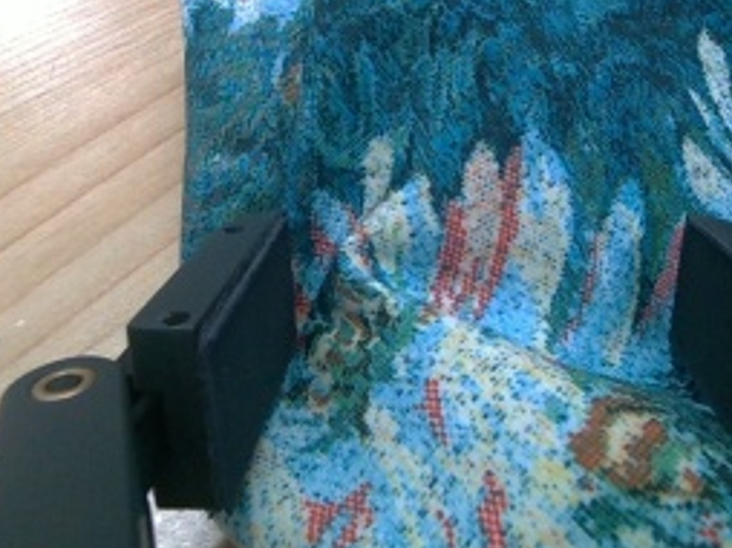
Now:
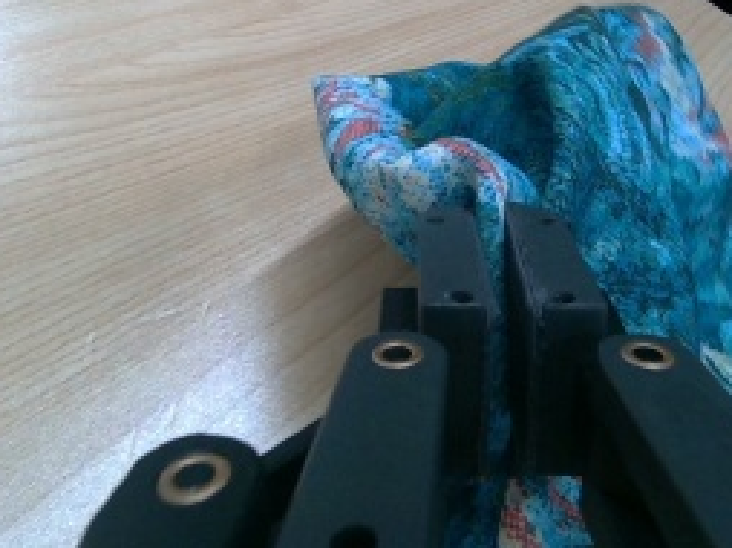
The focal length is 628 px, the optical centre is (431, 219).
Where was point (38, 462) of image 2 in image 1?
out of view
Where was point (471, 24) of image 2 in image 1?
out of view
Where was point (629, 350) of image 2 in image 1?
on the gripper
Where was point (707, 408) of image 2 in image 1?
on the gripper
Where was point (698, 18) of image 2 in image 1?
out of view
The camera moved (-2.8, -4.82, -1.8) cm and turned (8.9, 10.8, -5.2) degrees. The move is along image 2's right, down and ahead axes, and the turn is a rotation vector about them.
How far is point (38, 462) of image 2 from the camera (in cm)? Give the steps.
Match in image 1: out of view, so can't triangulate
Depth by eye ≈ 12.2 cm
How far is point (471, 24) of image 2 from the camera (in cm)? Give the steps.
Match in image 1: out of view, so can't triangulate
Depth by eye ≈ 28.2 cm
